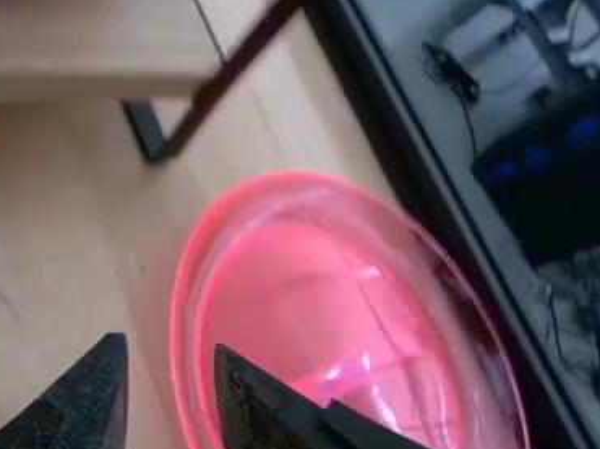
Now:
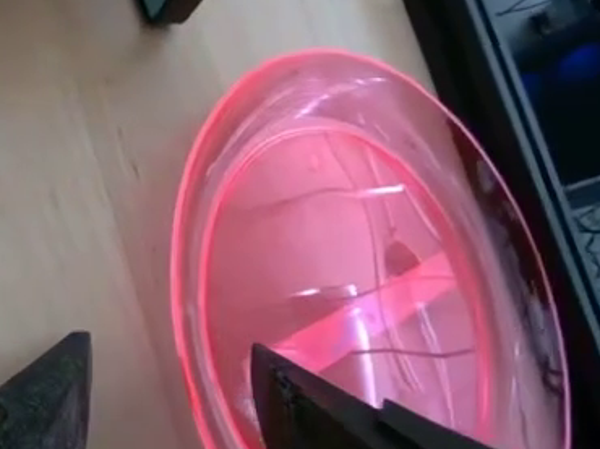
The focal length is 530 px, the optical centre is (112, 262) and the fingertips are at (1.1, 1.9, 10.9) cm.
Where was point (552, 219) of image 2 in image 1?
[497, 292]
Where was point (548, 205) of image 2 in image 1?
[494, 281]
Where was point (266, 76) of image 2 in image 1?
[242, 193]
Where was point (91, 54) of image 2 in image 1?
[107, 187]
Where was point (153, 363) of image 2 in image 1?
[163, 422]
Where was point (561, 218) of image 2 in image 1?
[507, 291]
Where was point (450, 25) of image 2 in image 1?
[397, 141]
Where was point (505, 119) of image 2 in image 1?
[448, 214]
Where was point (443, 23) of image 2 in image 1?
[392, 139]
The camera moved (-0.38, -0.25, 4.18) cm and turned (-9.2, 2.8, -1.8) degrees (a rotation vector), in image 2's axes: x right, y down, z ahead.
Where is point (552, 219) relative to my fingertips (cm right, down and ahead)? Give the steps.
Same point in image 1: (497, 292)
Lens distortion: small
Corrected for the turn = (497, 292) rotated by (9.2, -2.8, 1.8) degrees = (460, 218)
Parallax in x = 460 - 552 = -92 px
Pixels from centre = 460 - 112 = 348 px
Depth = (focal length · move right - pixels from centre · move ahead) / parallax = (530 · (-0.38) - 348 · 4.18) / (-92) = (-201.4 - 1454.64) / (-92) = -1656.04 / (-92) = 18.0 cm
Right of the camera = (x - centre x) · depth / focal length = (552 - 112) · 18.0 / 530 = 14.9 cm
Down from the camera = (y - centre y) · depth / focal length = (219 - 262) · 18.0 / 530 = -1.5 cm
From the fingertips = (right, down, depth) - fingertips = (14.9, -1.5, 18.0) - (1.1, 1.9, 10.9) = (13.8, -3.4, 7.1) cm
Would closing now pinch that exact spot? no
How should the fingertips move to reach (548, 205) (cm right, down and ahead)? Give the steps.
Same point in image 1: (494, 281)
Lens distortion: small
Corrected for the turn = (494, 281) rotated by (9.2, -2.8, 1.8) degrees = (458, 208)
Parallax in x = 458 - 548 = -90 px
Pixels from centre = 458 - 112 = 346 px
Depth = (focal length · move right - pixels from centre · move ahead) / parallax = (530 · (-0.38) - 346 · 4.18) / (-90) = (-201.4 - 1446.28) / (-90) = -1647.68 / (-90) = 18.3 cm
Right of the camera ≈ 15.3 cm
Down from the camera ≈ -2.0 cm
From the fingertips = (right, down, depth) - fingertips = (15.3, -2.0, 18.3) - (1.1, 1.9, 10.9) = (14.2, -3.9, 7.4) cm
Would closing now pinch that exact spot? no
